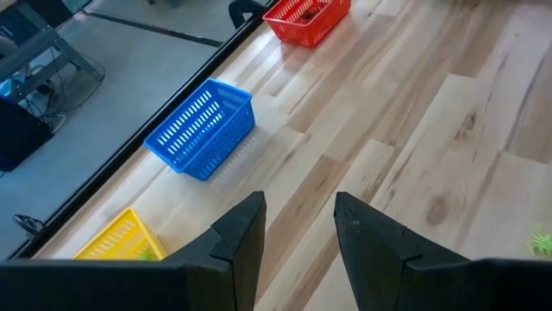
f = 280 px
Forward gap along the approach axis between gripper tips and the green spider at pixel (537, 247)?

11.1 centimetres.

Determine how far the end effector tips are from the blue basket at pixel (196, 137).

40.2 centimetres.

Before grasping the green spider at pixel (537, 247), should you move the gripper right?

Yep.

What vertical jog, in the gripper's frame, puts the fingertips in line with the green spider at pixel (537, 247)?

Down by 10.6 centimetres.

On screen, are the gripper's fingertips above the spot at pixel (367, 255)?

Yep.

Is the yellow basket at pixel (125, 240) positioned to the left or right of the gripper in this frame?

Left.

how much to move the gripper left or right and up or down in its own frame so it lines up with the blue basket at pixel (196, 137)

Left by 15.1 centimetres / down by 7.6 centimetres.

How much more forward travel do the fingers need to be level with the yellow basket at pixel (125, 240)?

21.3 centimetres.

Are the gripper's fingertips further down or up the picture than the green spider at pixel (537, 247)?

Up.

